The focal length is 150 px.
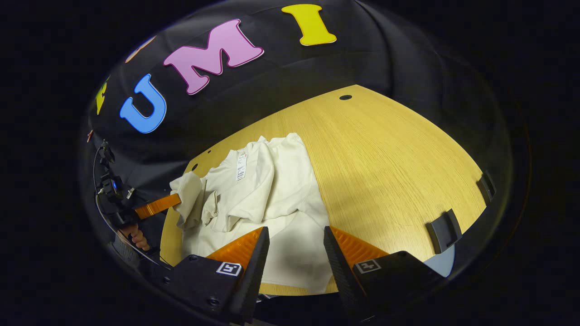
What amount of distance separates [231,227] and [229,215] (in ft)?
0.249

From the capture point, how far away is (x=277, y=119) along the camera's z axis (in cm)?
61.0

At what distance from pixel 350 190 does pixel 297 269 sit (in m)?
0.183

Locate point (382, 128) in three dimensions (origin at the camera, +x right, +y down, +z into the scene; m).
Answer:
(0.238, -0.113, 0.311)

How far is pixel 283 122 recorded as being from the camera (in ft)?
1.854

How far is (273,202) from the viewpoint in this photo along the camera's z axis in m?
0.299

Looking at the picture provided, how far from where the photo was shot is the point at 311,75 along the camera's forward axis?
1.741 feet

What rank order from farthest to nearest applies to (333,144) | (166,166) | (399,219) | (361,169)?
(166,166) > (333,144) > (361,169) > (399,219)

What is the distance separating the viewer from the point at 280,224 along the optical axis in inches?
10.19

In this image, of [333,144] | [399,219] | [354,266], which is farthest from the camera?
[333,144]

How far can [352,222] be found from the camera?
0.207 meters

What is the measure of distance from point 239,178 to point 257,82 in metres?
0.463

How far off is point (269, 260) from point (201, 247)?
0.233m

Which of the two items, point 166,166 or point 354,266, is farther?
point 166,166

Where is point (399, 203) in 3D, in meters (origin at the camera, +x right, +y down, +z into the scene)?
(0.181, 0.070, 0.183)

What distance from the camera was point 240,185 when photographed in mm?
406

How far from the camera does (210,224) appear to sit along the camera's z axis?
1.106 feet

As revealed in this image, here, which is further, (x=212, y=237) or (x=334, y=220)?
(x=212, y=237)

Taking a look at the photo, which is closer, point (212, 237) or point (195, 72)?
point (212, 237)

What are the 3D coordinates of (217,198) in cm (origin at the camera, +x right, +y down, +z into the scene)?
(-23.5, 11.6, 41.3)

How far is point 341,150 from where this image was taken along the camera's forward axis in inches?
12.92

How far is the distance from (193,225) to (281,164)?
0.363 metres

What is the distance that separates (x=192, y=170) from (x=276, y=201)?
0.646 m
